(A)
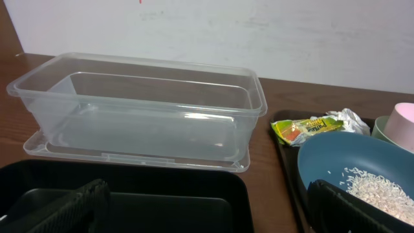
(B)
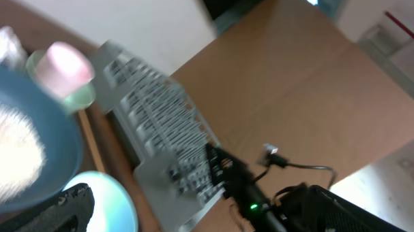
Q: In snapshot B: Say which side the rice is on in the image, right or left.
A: left
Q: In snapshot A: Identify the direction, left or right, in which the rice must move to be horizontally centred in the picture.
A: left
